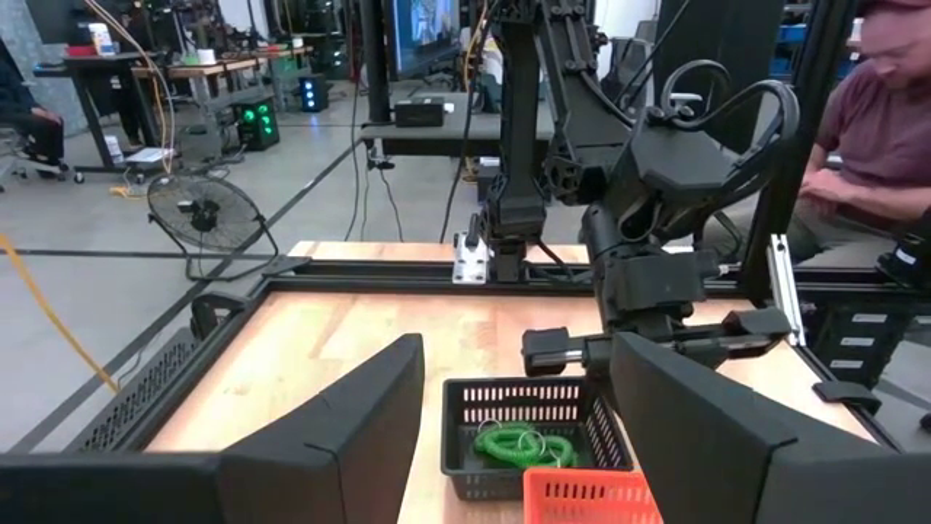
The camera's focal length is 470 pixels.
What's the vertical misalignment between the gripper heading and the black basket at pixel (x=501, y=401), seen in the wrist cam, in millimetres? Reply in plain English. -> Relative to where the jaws point in the wrist view, the black basket at pixel (x=501, y=401) is 236 millimetres down.
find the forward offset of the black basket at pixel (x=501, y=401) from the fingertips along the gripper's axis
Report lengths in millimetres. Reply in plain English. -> The remaining forward travel before the fingers are even with the black basket at pixel (x=501, y=401) is 306 millimetres.
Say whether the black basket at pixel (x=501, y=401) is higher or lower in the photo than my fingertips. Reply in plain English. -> In the photo, the black basket at pixel (x=501, y=401) appears lower than the fingertips.
